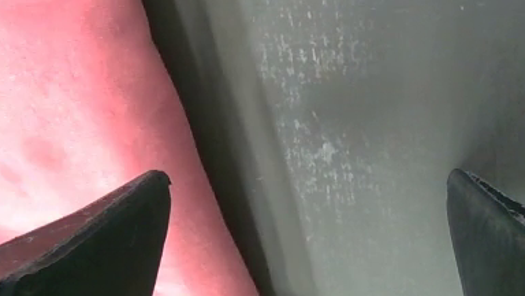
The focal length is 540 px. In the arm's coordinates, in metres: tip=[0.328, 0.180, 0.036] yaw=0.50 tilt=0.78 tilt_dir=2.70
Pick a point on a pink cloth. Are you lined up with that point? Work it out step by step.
Pink cloth: at (30, 97)
Spot straight below the gripper: (345, 156)
Gap right in the image ≈ -0.083 m
Gap up in the image ≈ 0.018 m
Image right, in the arm's axes = (cos(yaw), sin(yaw)) = (cos(0.50), sin(0.50)) = (0.878, 0.479)
Image up, in the arm's axes = (-sin(yaw), cos(yaw)) = (-0.479, 0.878)
Move = gap right × image right + gap up × image up = -0.083 × (0.878, 0.479) + 0.018 × (-0.479, 0.878) = (-0.081, -0.024) m
Target = tip + move = (0.328, 0.180) + (-0.081, -0.024) = (0.247, 0.156) m
Distance to move = √((-0.081)² + (-0.024)²) = 0.084 m
Lined up (within 0.02 m)? 0.084 ≥ 0.02, so no
